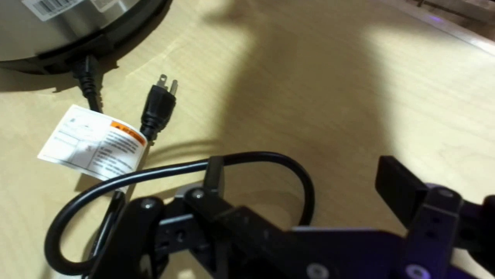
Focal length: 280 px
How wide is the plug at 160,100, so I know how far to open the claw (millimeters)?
Approx. 22 millimeters

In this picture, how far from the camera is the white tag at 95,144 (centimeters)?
Approx. 20.5 centimeters

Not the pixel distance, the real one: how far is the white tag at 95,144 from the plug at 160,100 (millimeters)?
Approx. 57 millimeters

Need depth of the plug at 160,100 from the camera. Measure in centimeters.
Approx. 21.9 centimeters

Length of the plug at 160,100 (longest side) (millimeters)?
Approx. 48 millimeters

